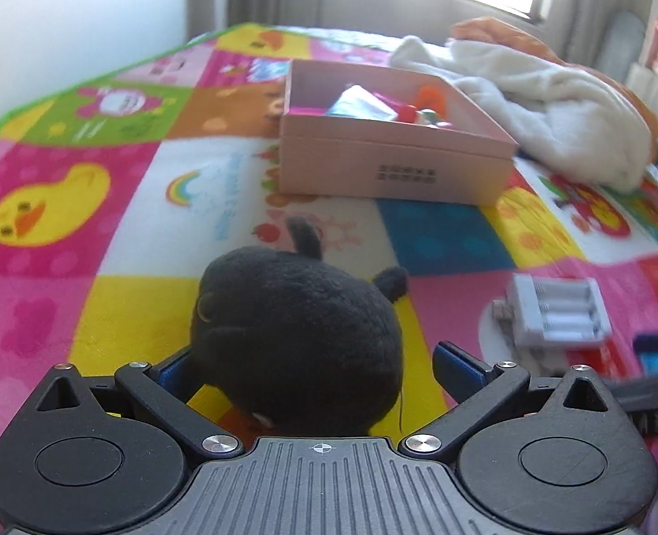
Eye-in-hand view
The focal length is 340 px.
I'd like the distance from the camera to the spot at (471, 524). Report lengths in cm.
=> 3.8 centimetres
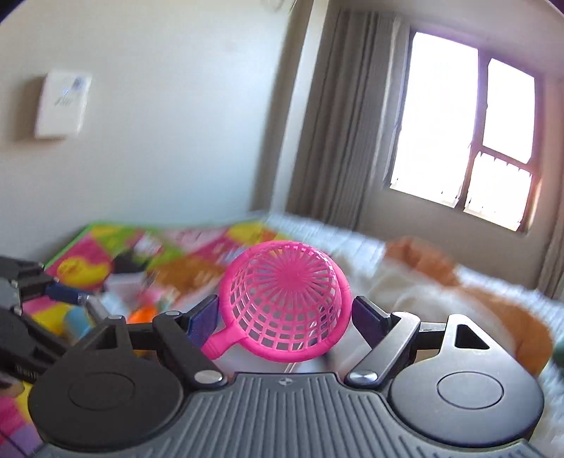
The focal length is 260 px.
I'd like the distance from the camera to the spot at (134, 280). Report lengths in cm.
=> 42.3 centimetres
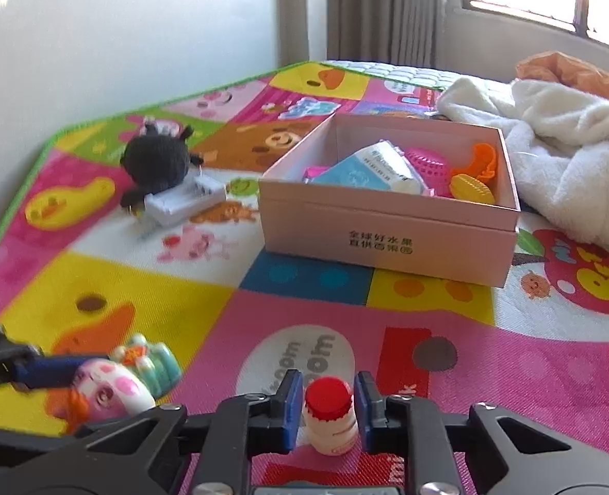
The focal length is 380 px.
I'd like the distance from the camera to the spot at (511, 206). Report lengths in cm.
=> 25.3 centimetres
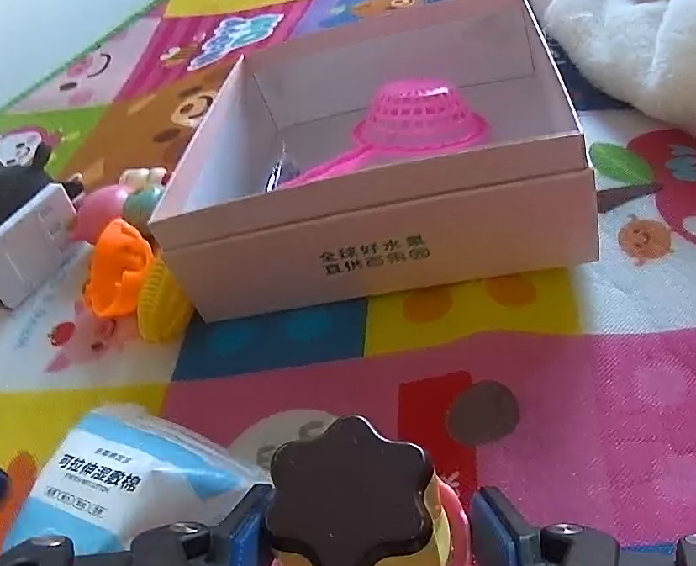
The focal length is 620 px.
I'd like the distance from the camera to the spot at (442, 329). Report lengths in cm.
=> 26.9 centimetres
